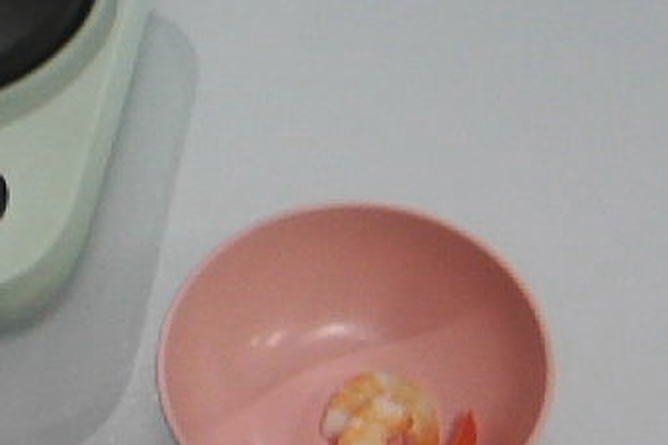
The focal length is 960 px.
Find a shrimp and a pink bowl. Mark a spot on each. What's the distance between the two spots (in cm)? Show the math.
Shrimp: pixel (418, 438), depth ≈ 36.0 cm
Pink bowl: pixel (317, 297), depth ≈ 38.7 cm
Difference in the image plane ≈ 6.5 cm
Depth difference = 38.7 − 36.0 = 2.7 cm
Total distance = √(difference in the image plane² + depth difference²) = √(6.5² + 2.7²) = 7.0 cm
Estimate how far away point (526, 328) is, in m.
0.341
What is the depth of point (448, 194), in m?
0.442
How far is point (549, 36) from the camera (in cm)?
49.3
